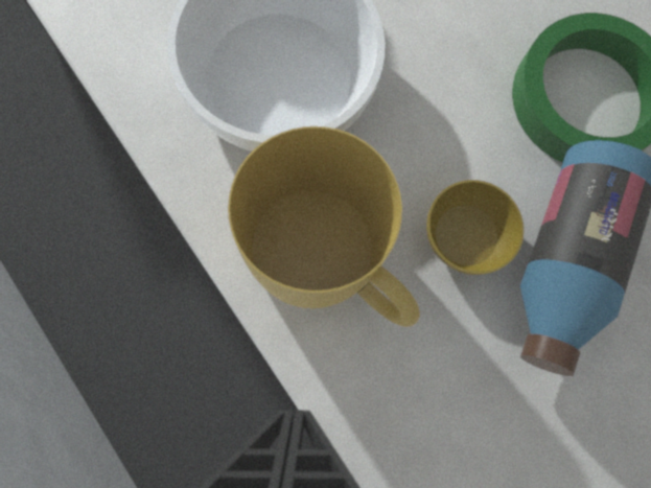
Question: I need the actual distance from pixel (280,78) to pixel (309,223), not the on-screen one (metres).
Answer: 0.10 meters

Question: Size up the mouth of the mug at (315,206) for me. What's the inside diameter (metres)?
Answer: 0.08 meters

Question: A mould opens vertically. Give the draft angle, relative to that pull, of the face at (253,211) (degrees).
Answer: 5 degrees

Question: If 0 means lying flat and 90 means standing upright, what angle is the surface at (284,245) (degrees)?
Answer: 0 degrees

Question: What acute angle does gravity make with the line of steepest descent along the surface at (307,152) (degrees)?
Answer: 1 degree

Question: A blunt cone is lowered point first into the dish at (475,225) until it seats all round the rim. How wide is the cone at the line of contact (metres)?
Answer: 0.06 meters

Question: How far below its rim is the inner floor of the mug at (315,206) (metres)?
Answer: 0.08 meters

